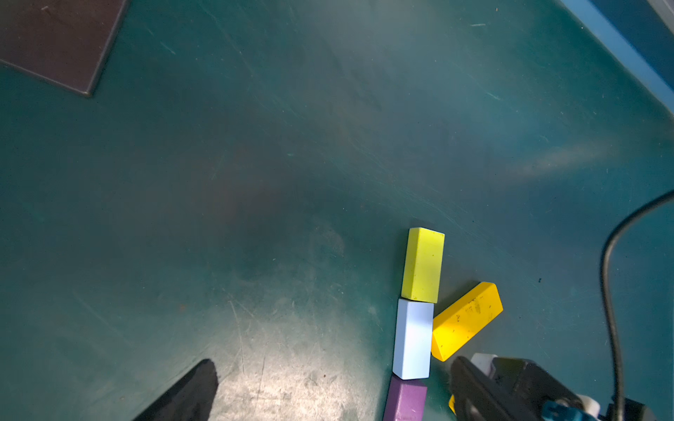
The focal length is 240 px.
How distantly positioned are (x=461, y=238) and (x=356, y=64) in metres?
0.184

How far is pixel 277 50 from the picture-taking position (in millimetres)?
181

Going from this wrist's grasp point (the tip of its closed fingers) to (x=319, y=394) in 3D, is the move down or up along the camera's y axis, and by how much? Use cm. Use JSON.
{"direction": "down", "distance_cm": 7.2}

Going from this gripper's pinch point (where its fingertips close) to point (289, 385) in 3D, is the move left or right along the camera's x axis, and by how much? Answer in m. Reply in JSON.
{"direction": "left", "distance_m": 0.032}

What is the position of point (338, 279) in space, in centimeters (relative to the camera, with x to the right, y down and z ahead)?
(0.4, 4.2, 19.1)

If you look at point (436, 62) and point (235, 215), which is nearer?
point (235, 215)

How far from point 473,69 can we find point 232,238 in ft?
0.963

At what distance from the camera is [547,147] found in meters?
0.299

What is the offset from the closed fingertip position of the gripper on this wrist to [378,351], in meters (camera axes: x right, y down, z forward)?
(0.039, 0.051, 0.107)

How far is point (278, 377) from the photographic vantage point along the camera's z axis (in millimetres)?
171

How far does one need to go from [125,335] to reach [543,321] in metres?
0.405

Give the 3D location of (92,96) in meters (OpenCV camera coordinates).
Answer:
(-0.142, -0.071, 0.140)

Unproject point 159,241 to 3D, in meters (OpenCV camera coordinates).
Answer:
(-0.109, 0.010, 0.149)

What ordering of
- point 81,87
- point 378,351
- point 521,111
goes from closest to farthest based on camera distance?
point 81,87 < point 378,351 < point 521,111

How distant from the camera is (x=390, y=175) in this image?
0.698 ft

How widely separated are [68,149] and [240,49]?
121mm

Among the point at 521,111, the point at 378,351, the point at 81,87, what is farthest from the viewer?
the point at 521,111

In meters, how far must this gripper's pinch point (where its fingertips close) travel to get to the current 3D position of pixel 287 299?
0.087

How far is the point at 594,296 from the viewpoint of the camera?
12.75 inches

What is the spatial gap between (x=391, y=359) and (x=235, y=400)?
126 mm

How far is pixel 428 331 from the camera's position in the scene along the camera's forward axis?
0.203m

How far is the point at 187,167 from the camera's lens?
0.511ft

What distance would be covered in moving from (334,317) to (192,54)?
204 millimetres

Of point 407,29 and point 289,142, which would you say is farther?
point 407,29

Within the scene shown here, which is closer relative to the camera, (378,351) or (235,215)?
(235,215)

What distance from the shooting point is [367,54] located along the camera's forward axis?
0.210 m

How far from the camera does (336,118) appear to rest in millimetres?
196
